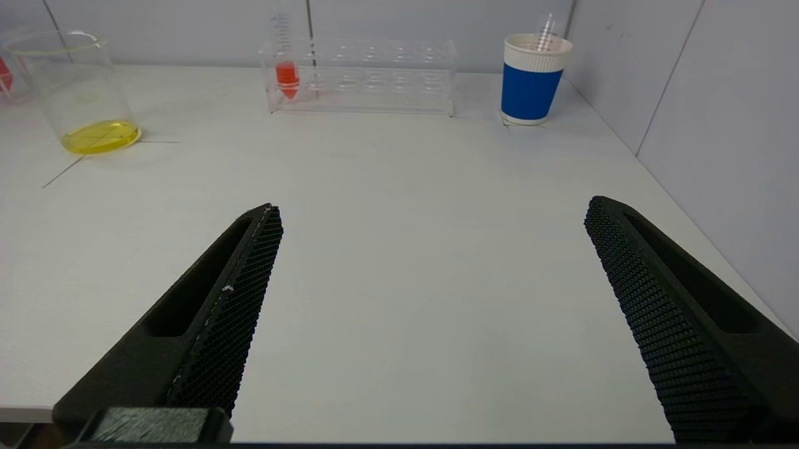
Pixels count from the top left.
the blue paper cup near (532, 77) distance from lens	46 centimetres
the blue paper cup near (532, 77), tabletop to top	9 centimetres
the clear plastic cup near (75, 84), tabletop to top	10 centimetres
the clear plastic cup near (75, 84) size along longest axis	14 centimetres
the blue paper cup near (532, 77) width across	6 centimetres
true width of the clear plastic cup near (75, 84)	8 centimetres
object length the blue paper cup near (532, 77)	9 centimetres
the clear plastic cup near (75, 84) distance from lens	39 centimetres
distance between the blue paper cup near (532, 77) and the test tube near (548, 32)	23 centimetres
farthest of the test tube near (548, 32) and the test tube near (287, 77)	the test tube near (548, 32)
